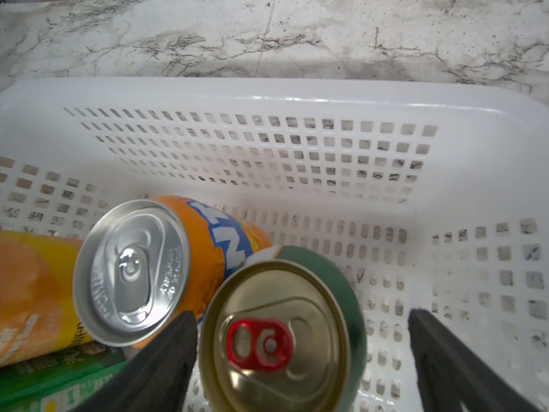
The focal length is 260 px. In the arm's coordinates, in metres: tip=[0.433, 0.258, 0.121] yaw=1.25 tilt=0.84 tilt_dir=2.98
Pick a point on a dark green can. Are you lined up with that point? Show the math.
Dark green can: pixel (277, 335)
Going straight down, the gripper lands at: (298, 328)
Gap right in the picture ≈ -0.005 m
Gap up in the picture ≈ -0.001 m
Picture right, in the arm's axes = (cos(yaw), sin(yaw)) = (cos(1.25), sin(1.25)) = (0.315, 0.949)
Picture up, in the arm's axes = (-sin(yaw), cos(yaw)) = (-0.949, 0.315)
Move = gap right × picture right + gap up × picture up = -0.005 × (0.315, 0.949) + (-0.001) × (-0.949, 0.315) = (-0.001, -0.005) m
New position = tip + move = (0.433, 0.258) + (-0.001, -0.005) = (0.432, 0.253) m
Distance to move = √((-0.001)² + (-0.005)²) = 0.005 m
Lined up (within 0.02 m)? 0.005 < 0.02, so yes
